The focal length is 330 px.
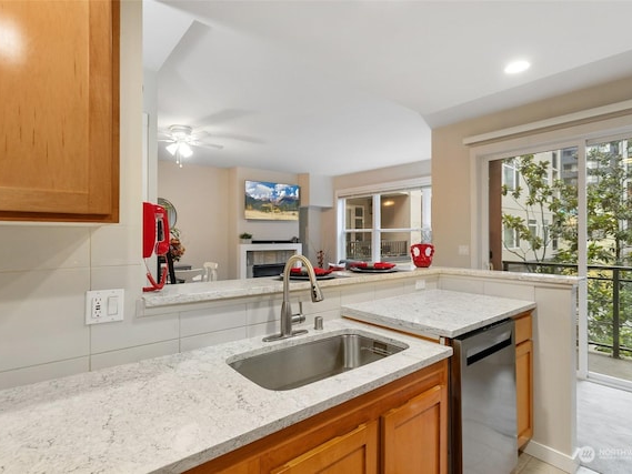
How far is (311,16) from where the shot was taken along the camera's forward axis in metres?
1.87

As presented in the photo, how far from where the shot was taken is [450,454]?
4.71 ft

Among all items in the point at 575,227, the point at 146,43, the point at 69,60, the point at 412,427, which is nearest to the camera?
the point at 69,60

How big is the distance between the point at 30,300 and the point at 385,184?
5.80m

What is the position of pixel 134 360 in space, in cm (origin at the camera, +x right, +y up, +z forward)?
(-65, -44, 115)

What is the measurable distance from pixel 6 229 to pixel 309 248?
21.0 ft

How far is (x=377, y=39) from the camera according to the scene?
2120 mm

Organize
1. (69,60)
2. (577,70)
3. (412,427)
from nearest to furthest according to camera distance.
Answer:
1. (69,60)
2. (412,427)
3. (577,70)

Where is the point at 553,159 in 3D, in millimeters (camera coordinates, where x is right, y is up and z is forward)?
(2239, 735, 3196)

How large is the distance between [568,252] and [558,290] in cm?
155

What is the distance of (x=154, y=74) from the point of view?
97.6 inches

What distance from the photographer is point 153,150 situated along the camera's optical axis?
96.7 inches

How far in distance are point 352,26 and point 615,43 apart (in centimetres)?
174

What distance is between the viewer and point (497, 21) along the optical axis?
196cm

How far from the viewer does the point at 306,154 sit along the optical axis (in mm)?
5372

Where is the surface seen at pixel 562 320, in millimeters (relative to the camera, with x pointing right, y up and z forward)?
(1394, -472, 1920)

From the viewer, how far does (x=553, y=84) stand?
279cm

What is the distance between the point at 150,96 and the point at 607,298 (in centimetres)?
426

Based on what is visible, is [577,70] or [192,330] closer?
[192,330]

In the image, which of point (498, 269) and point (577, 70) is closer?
point (577, 70)

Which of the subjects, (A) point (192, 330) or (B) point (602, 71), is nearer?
(A) point (192, 330)

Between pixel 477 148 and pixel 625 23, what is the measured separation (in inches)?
61.8

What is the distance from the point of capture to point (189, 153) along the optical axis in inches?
160
